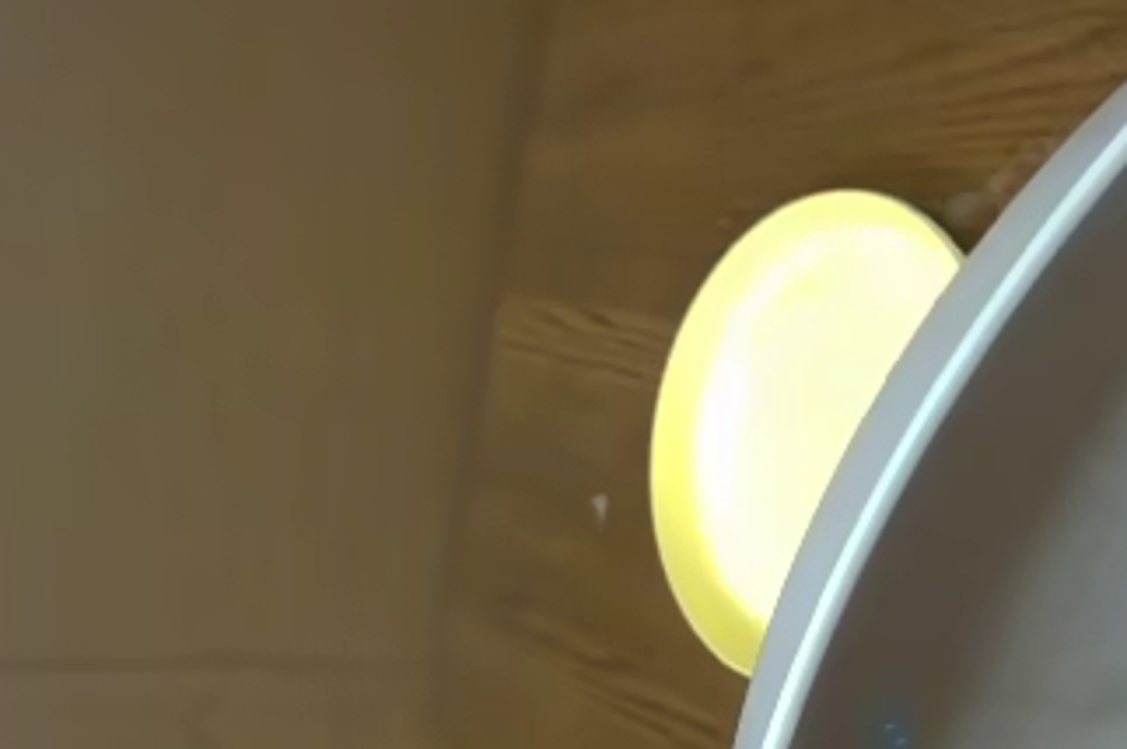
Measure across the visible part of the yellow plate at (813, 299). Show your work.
Real size ≈ 18.1 cm
Edges: (671, 581), (873, 192)
Size in the image = √((873 − 671)² + (581 − 192)²) = 438 px
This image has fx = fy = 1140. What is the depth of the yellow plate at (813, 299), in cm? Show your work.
Distance from the camera = focal length × real size / size in the image = 1140 × 18.1 / 438 = 47.1 cm
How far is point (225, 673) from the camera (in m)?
0.63
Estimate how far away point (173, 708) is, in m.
0.62
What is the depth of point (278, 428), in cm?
62.2
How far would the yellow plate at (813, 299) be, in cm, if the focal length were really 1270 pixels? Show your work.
Distance from the camera = focal length × real size / size in the image = 1270 × 18.1 / 438 = 52.5 cm
